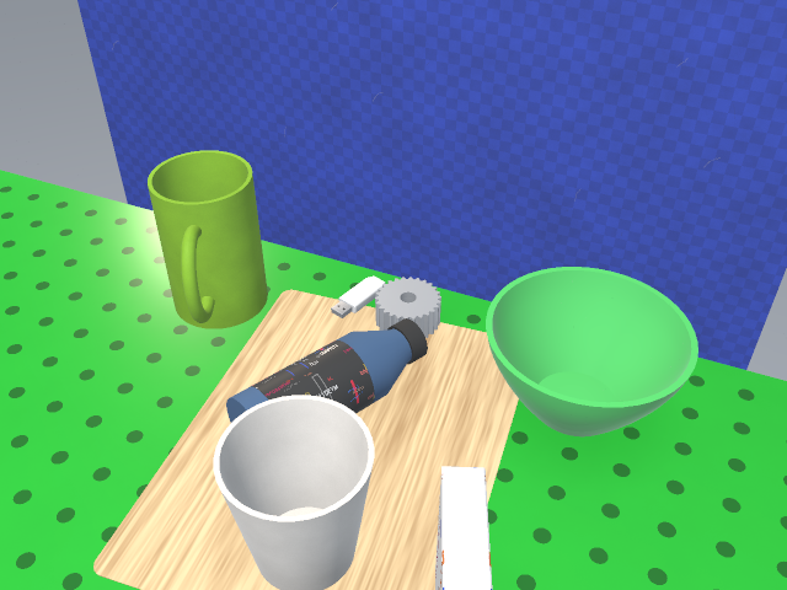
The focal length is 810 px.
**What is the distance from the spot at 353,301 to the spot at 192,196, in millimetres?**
148

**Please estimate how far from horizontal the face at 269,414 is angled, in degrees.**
82

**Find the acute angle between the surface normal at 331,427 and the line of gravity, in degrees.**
81

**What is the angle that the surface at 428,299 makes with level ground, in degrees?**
0

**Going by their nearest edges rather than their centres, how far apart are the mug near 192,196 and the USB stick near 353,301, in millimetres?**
55

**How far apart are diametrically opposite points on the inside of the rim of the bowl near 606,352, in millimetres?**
125

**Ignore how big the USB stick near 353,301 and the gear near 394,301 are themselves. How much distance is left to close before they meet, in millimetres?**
11

